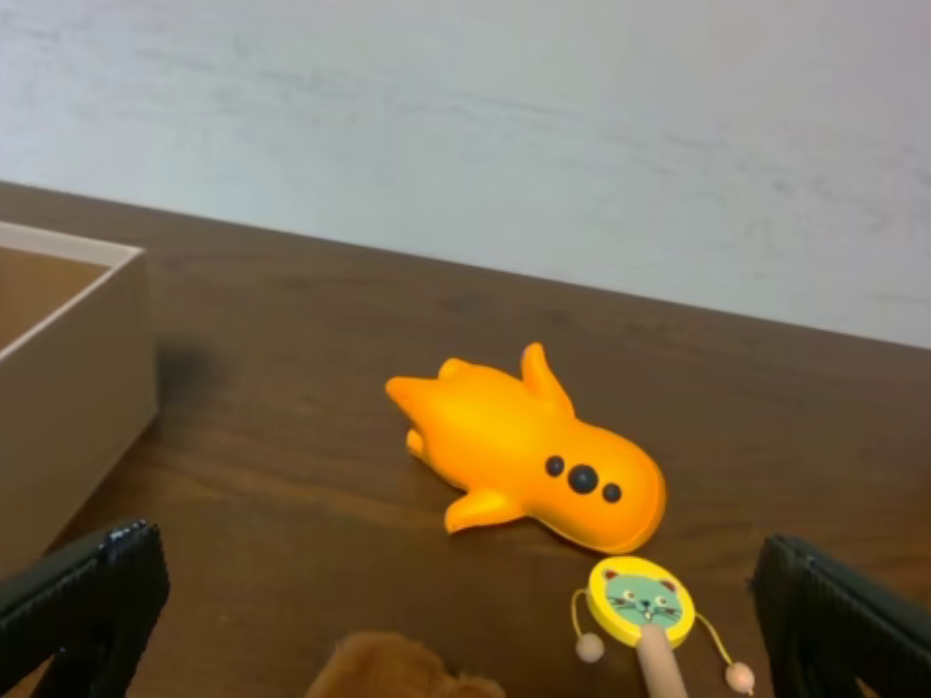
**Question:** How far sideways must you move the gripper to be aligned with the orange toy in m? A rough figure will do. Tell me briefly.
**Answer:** Approximately 0.04m to the right.

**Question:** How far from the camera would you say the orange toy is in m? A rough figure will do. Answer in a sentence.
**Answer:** I'd estimate 0.30m.

